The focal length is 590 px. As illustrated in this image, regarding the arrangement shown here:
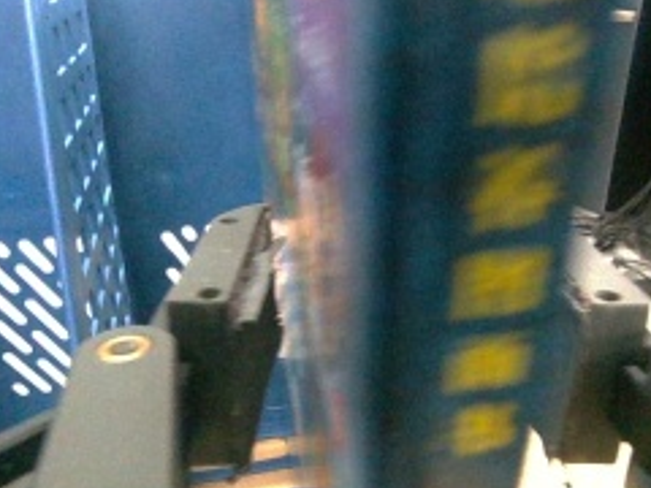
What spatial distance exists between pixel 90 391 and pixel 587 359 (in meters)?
0.065

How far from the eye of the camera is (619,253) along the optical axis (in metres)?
1.685

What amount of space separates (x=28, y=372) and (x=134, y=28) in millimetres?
179

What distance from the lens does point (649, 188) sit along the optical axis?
156.8 centimetres

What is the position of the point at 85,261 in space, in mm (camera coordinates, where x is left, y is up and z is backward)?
(76, -6, -189)

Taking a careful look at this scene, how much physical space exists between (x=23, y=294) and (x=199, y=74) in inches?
5.26

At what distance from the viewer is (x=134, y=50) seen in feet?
0.791

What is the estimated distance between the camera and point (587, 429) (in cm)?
8.4

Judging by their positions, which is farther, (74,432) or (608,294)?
(608,294)

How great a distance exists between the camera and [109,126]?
253mm

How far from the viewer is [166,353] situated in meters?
0.073

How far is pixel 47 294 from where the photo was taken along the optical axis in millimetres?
284

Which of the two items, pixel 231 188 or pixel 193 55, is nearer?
pixel 193 55

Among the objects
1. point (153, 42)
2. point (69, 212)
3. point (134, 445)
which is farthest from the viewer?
point (153, 42)

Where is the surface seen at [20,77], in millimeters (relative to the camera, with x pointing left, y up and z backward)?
(120, 65, -237)

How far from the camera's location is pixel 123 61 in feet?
0.795

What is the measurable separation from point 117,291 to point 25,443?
188 mm

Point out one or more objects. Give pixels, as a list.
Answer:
- thin blue book (451, 250)
